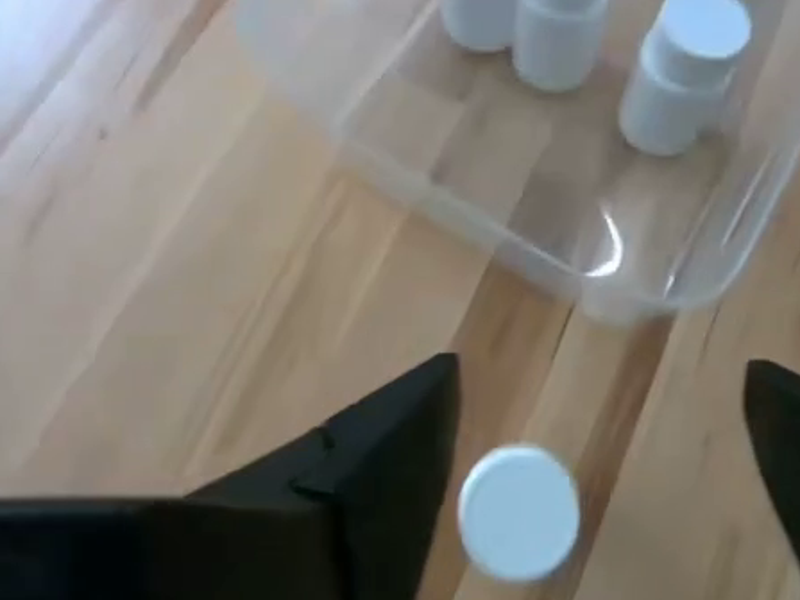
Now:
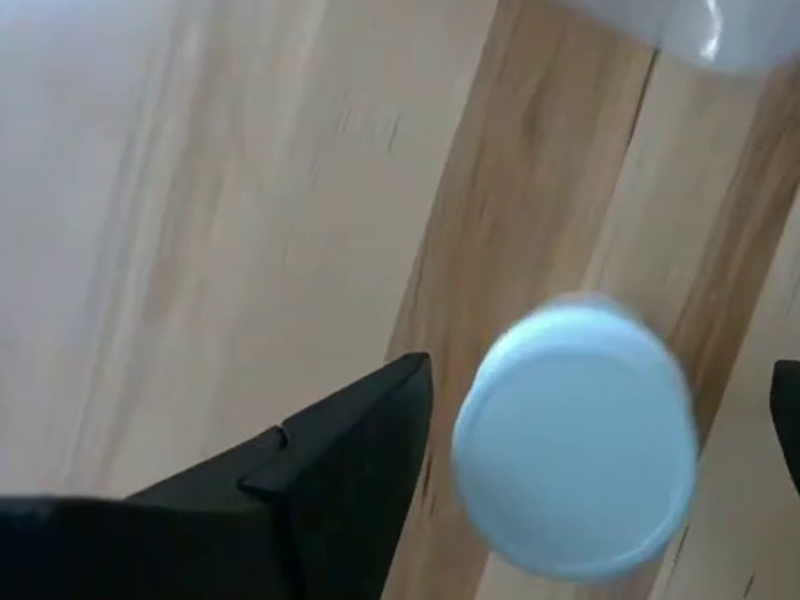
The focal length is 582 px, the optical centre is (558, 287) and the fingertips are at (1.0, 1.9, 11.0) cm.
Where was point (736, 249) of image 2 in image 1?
[613, 424]
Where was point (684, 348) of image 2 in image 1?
[581, 479]
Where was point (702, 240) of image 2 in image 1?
[594, 416]
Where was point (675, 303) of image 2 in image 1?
[577, 451]
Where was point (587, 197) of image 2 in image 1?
[528, 386]
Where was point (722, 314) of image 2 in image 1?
[604, 461]
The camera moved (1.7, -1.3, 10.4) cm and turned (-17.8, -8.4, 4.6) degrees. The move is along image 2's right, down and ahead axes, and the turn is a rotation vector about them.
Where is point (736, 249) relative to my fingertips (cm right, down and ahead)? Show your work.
Same point in image 1: (613, 424)
Lens distortion: small
Without the rotation = (613, 424) rotated by (17.8, 8.4, -4.6) degrees = (703, 233)
Parallax in x = 703 - 736 = -33 px
Pixels from centre = 703 - 558 = 145 px
Depth = (focal length * move right - pixels from centre * move ahead) / parallax = (582 * 1.7 - 145 * 10.4) / (-33) = (989.4 - 1508) / (-33) = -518.6 / (-33) = 15.7 cm
Right of the camera = (x - centre x) * depth / focal length = (736 - 558) * 15.7 / 582 = 4.8 cm
Down from the camera = (y - centre y) * depth / focal length = (249 - 287) * 15.7 / 582 = -1.0 cm
Offset = (right, down, depth) - fingertips = (4.8, -1.0, 15.7) - (1.0, 1.9, 11.0) = (3.8, -2.9, 4.7) cm
Between the fingers? no
